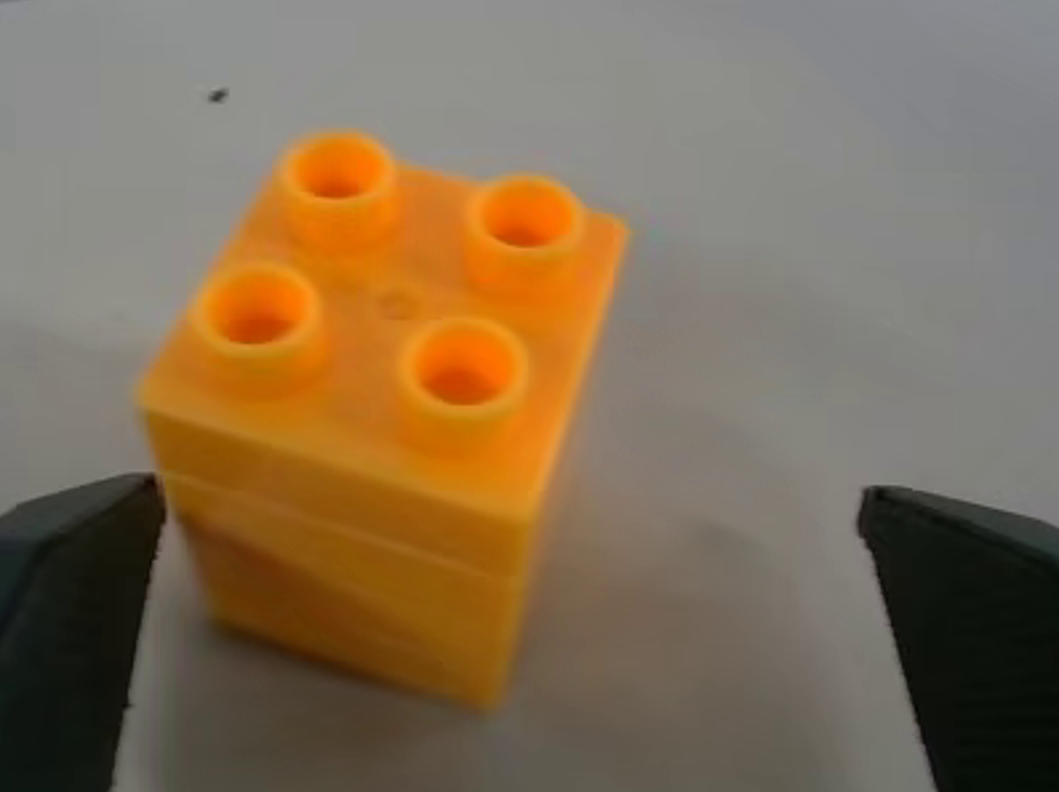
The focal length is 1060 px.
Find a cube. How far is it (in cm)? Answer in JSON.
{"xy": [388, 420], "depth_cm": 8.5}
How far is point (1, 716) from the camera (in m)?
0.06
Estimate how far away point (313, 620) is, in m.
0.10
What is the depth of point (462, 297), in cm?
9.3
